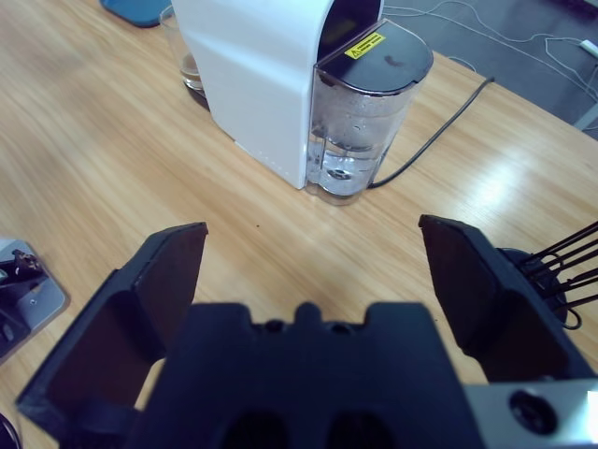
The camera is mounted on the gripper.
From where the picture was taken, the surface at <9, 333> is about 0.26 m away.
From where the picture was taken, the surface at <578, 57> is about 1.93 m away.
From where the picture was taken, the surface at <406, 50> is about 0.24 m away.
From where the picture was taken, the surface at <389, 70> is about 0.22 m away.
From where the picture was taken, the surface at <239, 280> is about 0.31 m away.
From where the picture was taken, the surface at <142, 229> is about 0.33 m away.
